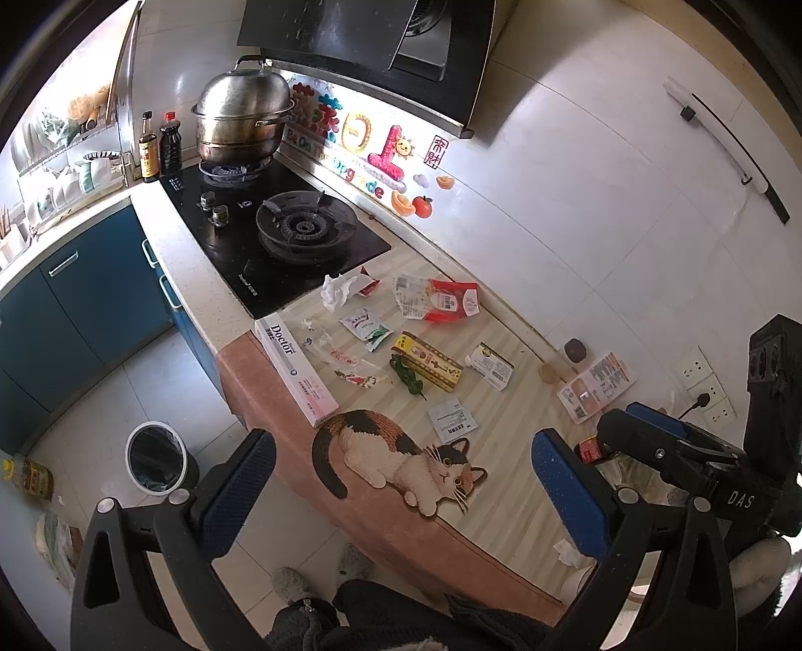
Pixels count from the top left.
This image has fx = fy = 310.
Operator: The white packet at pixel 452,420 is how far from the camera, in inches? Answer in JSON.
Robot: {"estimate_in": 20.7}
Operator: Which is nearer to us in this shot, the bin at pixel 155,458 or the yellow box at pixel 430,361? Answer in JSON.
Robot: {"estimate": "yellow box"}
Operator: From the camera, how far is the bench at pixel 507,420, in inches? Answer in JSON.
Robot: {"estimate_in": 22.0}
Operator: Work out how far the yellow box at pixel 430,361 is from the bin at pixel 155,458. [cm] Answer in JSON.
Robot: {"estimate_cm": 100.6}
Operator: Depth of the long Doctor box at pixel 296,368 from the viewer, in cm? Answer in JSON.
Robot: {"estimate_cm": 45.2}
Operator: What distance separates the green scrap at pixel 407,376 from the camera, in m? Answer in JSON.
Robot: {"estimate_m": 0.537}
